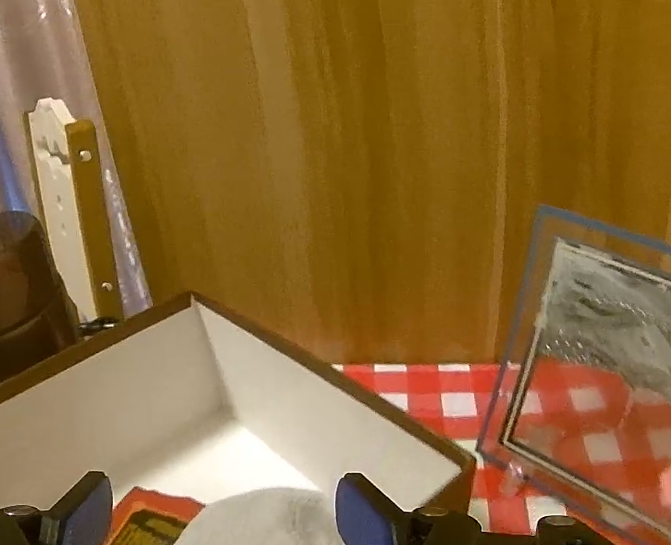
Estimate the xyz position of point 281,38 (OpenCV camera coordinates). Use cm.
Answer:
(-3.1, -16.2, 38.0)

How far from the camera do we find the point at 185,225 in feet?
1.509

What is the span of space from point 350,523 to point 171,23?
371 mm

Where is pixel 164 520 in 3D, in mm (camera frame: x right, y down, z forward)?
(-111, 166, 353)

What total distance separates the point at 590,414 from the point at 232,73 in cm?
32.8

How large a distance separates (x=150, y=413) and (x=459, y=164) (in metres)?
0.289

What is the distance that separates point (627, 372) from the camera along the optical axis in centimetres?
31.1

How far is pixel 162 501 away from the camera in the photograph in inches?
14.54

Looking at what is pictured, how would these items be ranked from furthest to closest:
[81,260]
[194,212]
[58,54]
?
[58,54] > [81,260] > [194,212]

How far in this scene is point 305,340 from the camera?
0.498 meters

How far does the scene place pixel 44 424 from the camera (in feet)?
1.128

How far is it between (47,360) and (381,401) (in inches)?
8.50

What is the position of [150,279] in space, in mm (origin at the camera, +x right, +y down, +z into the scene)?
(-160, 5, 488)

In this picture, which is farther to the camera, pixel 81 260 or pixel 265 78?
pixel 81 260

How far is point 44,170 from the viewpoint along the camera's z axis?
972 millimetres

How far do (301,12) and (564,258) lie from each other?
230 mm

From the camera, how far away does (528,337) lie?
13.96 inches

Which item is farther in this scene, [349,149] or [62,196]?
[62,196]

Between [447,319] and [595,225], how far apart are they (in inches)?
6.93

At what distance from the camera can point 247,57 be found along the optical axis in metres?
0.389

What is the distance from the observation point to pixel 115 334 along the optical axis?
372 millimetres

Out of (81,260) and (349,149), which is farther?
(81,260)

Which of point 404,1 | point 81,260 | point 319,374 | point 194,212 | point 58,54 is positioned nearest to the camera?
point 319,374
